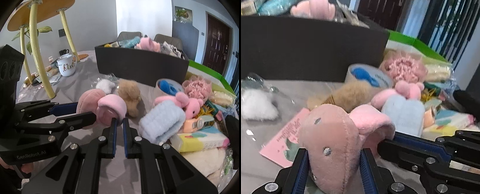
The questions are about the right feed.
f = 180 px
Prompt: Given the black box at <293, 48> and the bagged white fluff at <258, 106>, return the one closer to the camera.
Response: The bagged white fluff

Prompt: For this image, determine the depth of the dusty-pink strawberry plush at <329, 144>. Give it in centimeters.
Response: About 10.7 centimeters

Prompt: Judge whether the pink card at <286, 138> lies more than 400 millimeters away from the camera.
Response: Nope

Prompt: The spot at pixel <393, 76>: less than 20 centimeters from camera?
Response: Nope

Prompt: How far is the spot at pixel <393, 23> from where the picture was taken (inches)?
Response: About 127.6 inches

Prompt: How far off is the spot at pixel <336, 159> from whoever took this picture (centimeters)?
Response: About 10.5 centimeters

